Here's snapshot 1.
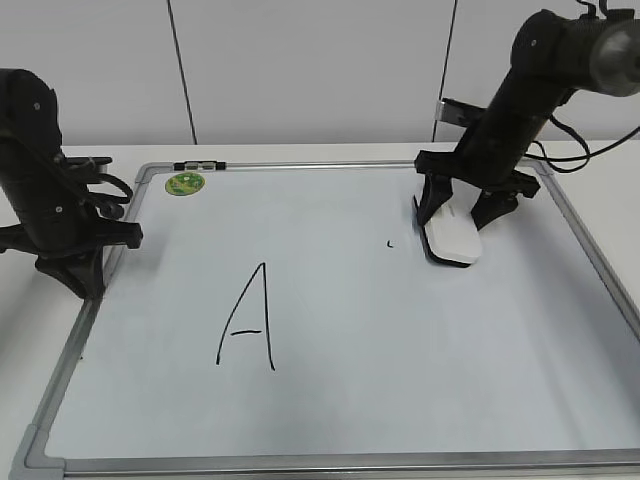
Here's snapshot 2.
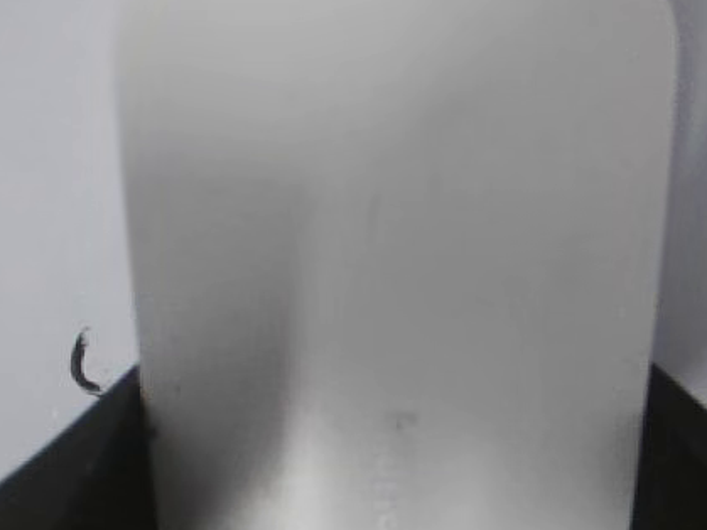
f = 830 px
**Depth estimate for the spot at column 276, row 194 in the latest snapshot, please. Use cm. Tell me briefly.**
Close to 9.8 cm.

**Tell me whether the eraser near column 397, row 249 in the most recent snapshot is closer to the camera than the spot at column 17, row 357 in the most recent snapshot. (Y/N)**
Y.

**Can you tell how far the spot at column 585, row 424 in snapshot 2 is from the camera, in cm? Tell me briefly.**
I'd estimate 10.6 cm.

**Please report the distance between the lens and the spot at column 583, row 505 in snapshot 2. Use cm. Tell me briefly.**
The spot at column 583, row 505 in snapshot 2 sits about 10.9 cm away.

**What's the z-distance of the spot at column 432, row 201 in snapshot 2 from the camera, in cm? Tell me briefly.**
I'd say 9.7 cm.

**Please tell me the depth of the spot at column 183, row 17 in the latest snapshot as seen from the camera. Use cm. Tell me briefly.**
Approximately 9.1 cm.

